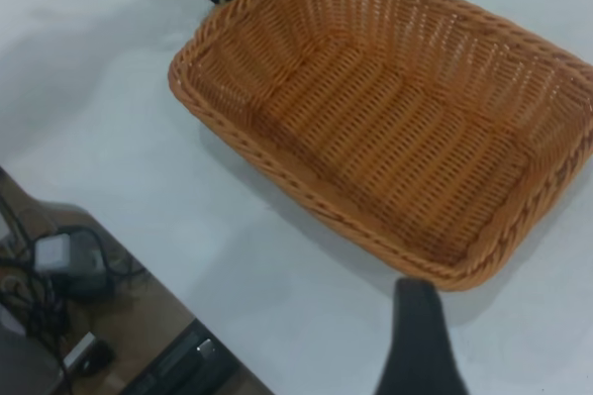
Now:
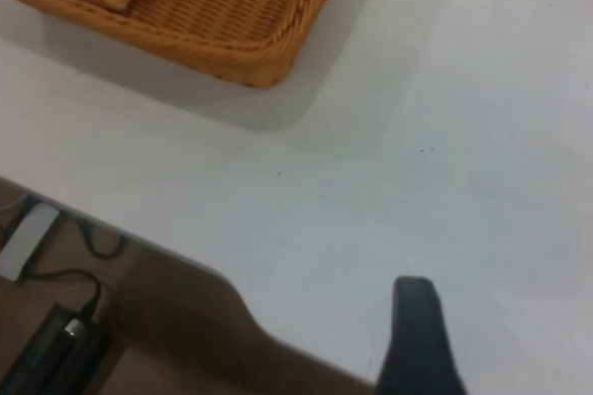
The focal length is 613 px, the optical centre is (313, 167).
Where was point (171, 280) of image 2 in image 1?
hidden
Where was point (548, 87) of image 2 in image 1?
out of view
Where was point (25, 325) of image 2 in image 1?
[165, 329]
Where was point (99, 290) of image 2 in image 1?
hidden
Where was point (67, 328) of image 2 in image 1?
[199, 348]
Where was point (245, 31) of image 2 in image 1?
[436, 207]
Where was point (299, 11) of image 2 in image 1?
[502, 242]
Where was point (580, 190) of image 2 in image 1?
out of view
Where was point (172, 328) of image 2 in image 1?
hidden
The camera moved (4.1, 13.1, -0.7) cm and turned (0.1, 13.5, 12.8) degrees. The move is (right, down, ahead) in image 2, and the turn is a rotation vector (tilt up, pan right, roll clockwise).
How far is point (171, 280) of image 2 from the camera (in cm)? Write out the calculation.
In image 1: hidden, so can't triangulate
Depth by eye ~ 124.0 cm
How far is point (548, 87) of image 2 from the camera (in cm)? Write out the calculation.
In image 1: out of view, so can't triangulate
Depth by eye ~ 47.8 cm
